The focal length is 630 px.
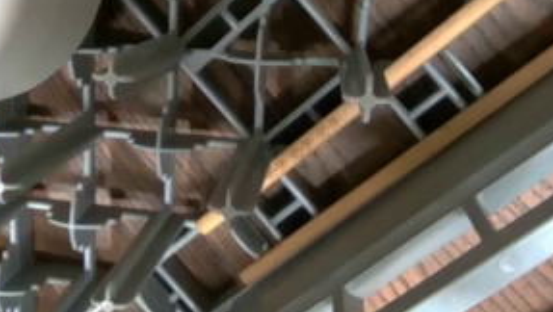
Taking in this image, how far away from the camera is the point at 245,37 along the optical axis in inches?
9.90

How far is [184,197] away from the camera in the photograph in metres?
0.278

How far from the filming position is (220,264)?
0.951 ft

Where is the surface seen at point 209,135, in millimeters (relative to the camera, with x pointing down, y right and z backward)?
(-9, -30, -269)

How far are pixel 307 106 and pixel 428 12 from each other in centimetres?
5.8

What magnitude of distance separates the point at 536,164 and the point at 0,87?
0.177 meters

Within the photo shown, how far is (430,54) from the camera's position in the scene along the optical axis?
0.230 meters

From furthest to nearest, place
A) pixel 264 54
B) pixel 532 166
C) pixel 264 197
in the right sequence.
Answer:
pixel 264 197, pixel 264 54, pixel 532 166

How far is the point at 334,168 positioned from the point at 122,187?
0.096m

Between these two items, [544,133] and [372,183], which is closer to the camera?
[544,133]

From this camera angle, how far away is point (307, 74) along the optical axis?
0.839 feet

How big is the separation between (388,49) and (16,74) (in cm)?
14.1

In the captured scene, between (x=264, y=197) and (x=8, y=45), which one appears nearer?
(x=8, y=45)

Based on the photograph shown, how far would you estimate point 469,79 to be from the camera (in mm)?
248

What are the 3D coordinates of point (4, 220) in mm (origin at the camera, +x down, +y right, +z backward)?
(28, -118, -260)

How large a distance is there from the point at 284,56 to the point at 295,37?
1.1 centimetres

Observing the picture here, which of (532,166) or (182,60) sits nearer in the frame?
(532,166)

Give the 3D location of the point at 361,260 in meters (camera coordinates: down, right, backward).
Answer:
(0.037, 0.029, -0.230)

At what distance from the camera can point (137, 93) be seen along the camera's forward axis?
0.268 meters

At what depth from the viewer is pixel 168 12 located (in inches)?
9.88

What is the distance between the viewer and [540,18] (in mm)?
251

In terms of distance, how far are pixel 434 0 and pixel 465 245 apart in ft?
0.344

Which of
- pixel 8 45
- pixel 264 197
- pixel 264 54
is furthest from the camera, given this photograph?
pixel 264 197
